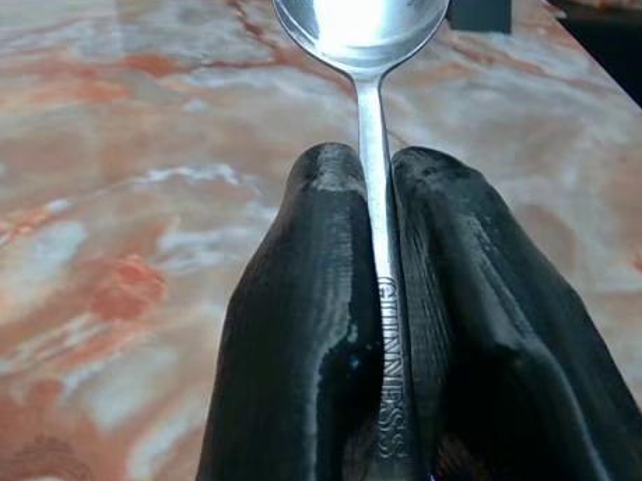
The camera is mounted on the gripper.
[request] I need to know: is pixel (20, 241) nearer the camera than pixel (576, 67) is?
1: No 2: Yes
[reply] 2
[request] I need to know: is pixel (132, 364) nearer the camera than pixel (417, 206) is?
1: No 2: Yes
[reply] 1
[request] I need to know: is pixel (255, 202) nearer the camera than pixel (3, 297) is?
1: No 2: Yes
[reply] 1
